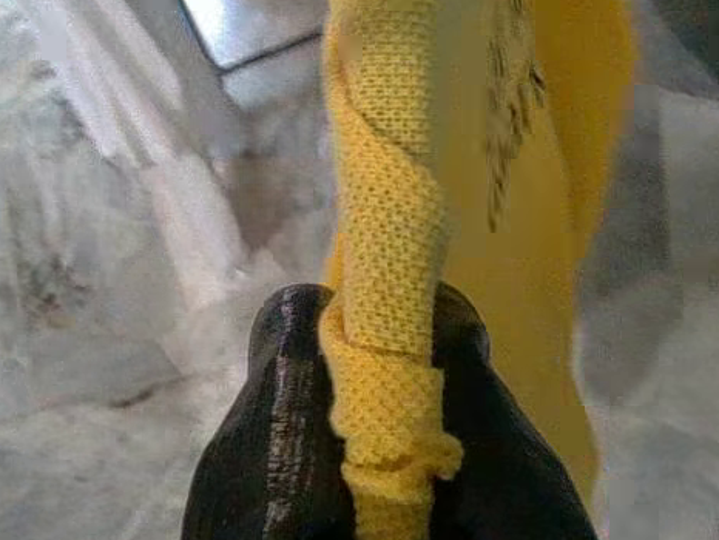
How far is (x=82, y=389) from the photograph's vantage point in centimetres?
97.3

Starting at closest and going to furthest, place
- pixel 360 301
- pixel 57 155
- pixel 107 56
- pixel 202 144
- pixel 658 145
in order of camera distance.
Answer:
1. pixel 360 301
2. pixel 107 56
3. pixel 202 144
4. pixel 658 145
5. pixel 57 155

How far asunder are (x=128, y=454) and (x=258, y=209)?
0.447 meters

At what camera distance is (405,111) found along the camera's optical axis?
6.5cm

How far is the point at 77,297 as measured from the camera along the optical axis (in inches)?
42.29

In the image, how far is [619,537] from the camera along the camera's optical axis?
709mm

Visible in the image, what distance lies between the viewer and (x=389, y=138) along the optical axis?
0.210 ft

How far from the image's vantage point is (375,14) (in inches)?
2.66

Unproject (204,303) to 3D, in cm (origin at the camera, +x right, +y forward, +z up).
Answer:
(-25.3, 99.6, -5.4)

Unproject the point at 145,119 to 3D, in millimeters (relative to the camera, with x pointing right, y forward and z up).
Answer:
(-239, 681, 168)

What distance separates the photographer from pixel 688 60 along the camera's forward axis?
1.047m

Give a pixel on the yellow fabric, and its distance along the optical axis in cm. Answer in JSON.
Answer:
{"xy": [389, 377], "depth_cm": 5.9}

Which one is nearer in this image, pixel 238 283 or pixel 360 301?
pixel 360 301

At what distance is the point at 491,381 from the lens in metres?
0.068

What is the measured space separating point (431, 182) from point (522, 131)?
0.103 metres

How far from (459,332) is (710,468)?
815mm

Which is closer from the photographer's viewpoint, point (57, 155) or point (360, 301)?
point (360, 301)

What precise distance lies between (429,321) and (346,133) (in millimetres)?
21
